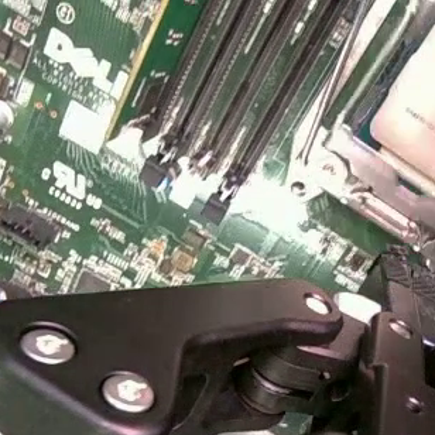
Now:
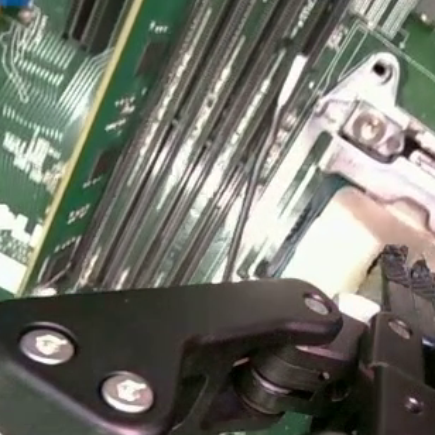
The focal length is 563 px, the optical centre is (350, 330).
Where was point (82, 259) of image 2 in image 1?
[167, 104]
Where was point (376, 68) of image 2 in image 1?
out of view
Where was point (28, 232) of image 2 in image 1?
[111, 80]
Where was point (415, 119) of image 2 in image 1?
out of view
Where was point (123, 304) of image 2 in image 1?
on the gripper
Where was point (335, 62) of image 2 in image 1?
out of view
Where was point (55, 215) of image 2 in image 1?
[160, 22]
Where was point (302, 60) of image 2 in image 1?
out of view
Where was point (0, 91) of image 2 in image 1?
out of view
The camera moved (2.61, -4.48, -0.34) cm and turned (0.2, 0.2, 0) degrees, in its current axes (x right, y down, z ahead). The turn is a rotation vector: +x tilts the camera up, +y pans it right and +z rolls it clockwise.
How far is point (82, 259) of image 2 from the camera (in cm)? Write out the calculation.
Same point in image 1: (167, 104)
Lens distortion: small
Corrected for the turn = (167, 104) rotated by (-0.2, -0.2, 0) degrees = (165, 106)
Disparity in y = 106 − 259 = -153 px
Pixels from centre = 106 − 330 = -224 px
Depth = (focal length × move down − pixels from centre × move ahead) / disparity = (563 × (-4.48) − (-224) × (-0.34)) / (-153) = (-2522.24 − 76.16) / (-153) = -2598.4 / (-153) = 17.0 cm
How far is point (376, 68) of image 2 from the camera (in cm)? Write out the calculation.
Same point in image 1: out of view, so can't triangulate
Depth ≈ 14.7 cm
